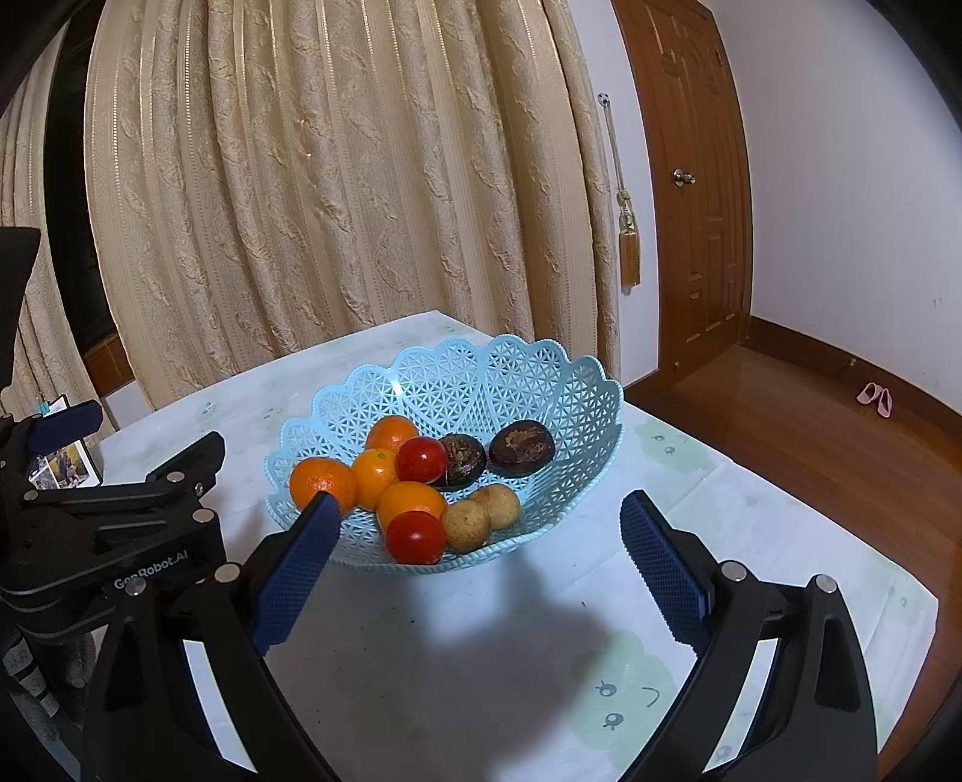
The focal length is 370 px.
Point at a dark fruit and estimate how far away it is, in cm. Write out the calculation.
Pixel: (522, 446)
Endpoints: (491, 466), (550, 432)
Size in the image = sqrt((550 - 491)^2 + (466 - 432)^2) = 68 px
Real size: about 4.2 cm
Depth = focal length * real size / size in the image = 370 * 4.2 / 68 = 22.9 cm
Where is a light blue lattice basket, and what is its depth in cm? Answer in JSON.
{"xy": [456, 387], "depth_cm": 30.2}
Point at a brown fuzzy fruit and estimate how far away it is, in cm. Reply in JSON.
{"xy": [502, 506], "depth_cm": 18.3}
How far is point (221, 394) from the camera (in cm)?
44.1
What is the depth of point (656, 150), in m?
1.043
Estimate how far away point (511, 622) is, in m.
0.147
